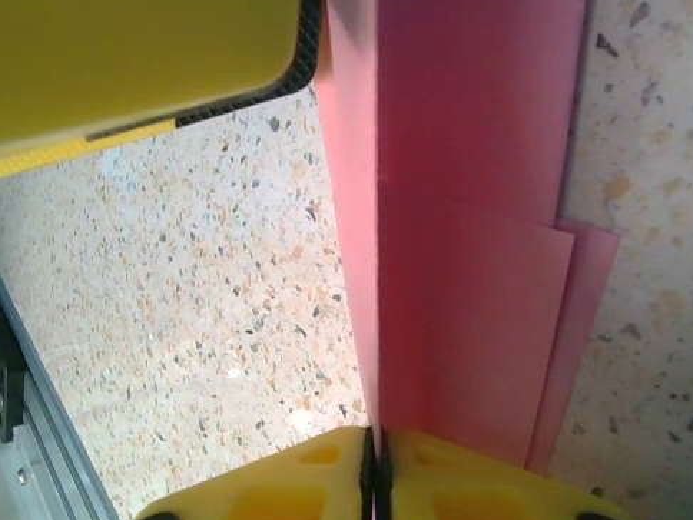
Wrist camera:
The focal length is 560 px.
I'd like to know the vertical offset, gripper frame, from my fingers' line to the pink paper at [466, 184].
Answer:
1.7 inches up relative to the gripper axis.
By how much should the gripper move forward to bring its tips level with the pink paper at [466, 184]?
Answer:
Around 0.4 inches forward.
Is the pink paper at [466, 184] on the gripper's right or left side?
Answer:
Going by the photo, right.
